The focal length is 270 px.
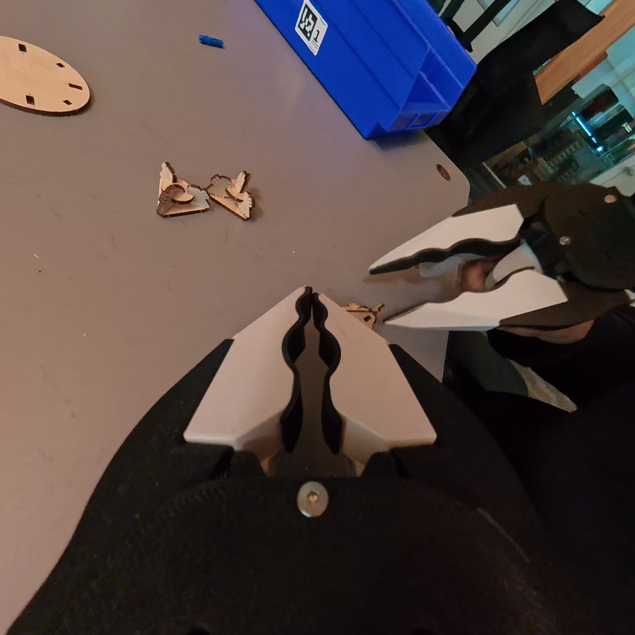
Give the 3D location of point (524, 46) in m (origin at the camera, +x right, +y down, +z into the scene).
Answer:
(1.050, -1.376, 1.353)

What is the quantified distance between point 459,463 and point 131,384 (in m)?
0.13

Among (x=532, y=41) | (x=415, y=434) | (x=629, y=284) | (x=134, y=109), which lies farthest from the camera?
(x=532, y=41)

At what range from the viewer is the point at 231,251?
0.17 metres

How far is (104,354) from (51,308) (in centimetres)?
2.9

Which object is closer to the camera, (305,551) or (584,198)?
(305,551)

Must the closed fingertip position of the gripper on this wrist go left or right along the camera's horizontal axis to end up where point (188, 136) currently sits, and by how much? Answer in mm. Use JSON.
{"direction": "left", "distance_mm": 93}

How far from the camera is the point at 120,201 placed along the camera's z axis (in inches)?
5.87

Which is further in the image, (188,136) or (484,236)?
(188,136)

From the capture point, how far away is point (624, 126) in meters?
3.72

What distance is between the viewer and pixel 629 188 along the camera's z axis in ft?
8.30

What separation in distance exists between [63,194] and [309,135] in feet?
0.74

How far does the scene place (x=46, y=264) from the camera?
0.396 ft

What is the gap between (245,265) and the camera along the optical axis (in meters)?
0.17

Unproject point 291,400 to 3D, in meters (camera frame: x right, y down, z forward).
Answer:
(-0.007, 0.023, 0.074)

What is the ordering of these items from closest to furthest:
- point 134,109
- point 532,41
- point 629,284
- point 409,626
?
point 409,626, point 629,284, point 134,109, point 532,41

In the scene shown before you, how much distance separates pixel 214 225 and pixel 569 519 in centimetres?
29.1

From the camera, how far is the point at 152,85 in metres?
0.19

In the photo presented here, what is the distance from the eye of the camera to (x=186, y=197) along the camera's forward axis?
0.523 ft

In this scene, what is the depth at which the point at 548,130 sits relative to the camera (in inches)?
150.58

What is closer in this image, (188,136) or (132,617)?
(132,617)

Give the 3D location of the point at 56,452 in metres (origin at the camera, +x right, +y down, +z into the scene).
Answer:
(-0.098, 0.050, 0.100)

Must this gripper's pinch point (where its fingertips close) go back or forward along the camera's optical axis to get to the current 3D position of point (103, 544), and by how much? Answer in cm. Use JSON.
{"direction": "back", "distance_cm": 10.5}

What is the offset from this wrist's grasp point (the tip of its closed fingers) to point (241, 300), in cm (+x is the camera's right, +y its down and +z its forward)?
(-4.7, 0.4, 1.1)

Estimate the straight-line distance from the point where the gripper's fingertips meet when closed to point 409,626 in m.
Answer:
0.13

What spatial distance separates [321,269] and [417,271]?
12.4 cm

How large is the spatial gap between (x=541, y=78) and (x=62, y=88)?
9.326 ft
